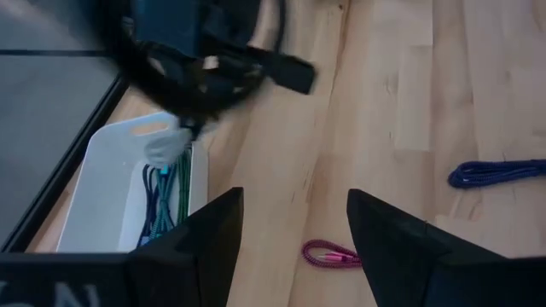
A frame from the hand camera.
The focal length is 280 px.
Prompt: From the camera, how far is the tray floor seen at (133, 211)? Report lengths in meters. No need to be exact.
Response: 0.38

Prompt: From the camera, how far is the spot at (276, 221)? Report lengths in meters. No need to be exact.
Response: 0.33

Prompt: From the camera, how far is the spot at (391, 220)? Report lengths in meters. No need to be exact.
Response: 0.08

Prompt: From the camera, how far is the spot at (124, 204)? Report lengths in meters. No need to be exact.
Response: 0.39

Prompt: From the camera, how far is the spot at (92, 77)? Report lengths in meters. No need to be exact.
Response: 2.21

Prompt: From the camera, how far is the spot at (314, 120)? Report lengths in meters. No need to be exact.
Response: 0.40

